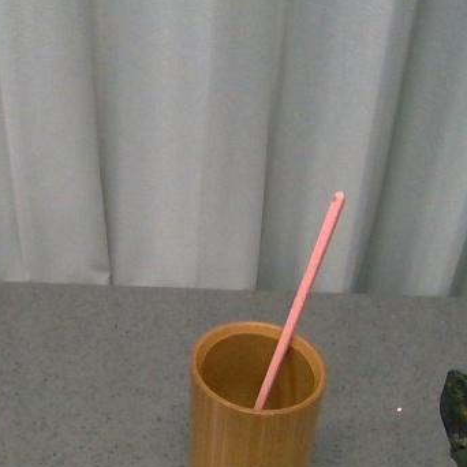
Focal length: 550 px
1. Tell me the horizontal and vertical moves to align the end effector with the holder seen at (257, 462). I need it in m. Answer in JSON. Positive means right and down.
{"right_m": 0.047, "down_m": 0.190}
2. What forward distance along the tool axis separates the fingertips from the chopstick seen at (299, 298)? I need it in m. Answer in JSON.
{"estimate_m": 0.212}
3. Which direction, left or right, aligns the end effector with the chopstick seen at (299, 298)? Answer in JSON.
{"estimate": "right"}
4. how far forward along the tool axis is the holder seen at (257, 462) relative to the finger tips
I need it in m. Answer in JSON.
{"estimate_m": 0.140}
